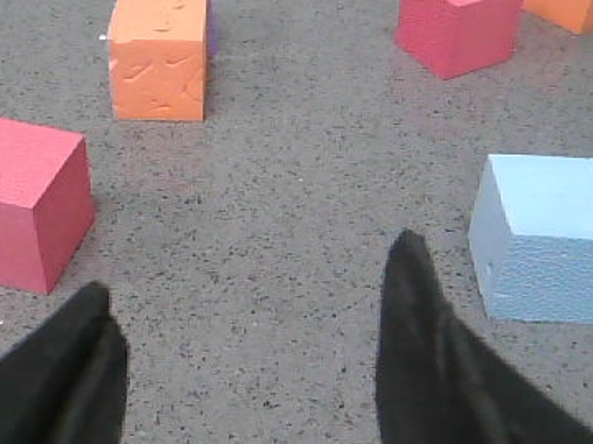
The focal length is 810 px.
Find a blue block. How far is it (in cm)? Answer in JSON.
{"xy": [555, 239], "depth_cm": 37.3}
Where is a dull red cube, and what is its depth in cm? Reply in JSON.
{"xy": [7, 201], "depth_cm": 38.0}
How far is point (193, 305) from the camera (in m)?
0.41
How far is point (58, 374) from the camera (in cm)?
9.1
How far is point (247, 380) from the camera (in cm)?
37.7
